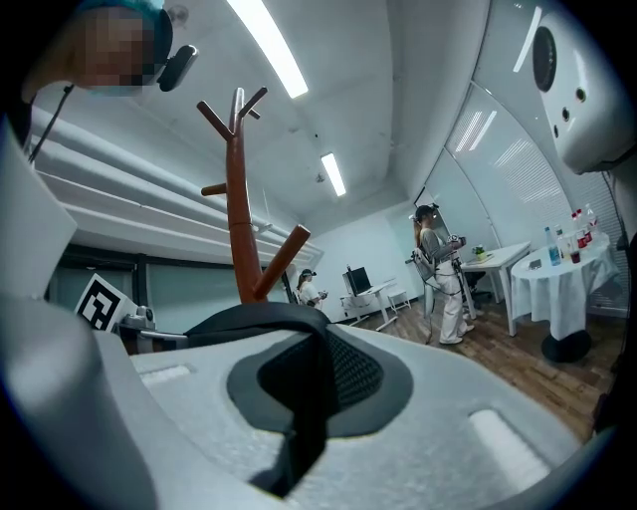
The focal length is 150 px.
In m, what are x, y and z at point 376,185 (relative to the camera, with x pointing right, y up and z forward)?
(1.635, 1.959, 4.065)

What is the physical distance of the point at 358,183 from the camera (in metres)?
3.931

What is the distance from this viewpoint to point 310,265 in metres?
4.267

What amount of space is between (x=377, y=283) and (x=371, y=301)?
0.484 meters

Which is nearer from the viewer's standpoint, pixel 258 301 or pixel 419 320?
pixel 258 301

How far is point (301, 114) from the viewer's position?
172.2 centimetres

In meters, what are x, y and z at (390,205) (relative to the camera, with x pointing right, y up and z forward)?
(1.932, 1.299, 3.865)

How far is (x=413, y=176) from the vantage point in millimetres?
2987

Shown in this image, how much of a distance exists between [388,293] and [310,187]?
3271mm

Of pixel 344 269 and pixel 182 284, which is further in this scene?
pixel 344 269

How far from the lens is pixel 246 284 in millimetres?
162

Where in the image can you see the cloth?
[567, 291]

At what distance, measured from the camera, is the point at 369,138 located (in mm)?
2533

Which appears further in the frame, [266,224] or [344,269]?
[344,269]

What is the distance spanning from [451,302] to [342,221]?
337.5 cm

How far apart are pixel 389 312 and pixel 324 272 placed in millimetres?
1997

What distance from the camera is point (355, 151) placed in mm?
2793

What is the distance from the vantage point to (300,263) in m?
3.660
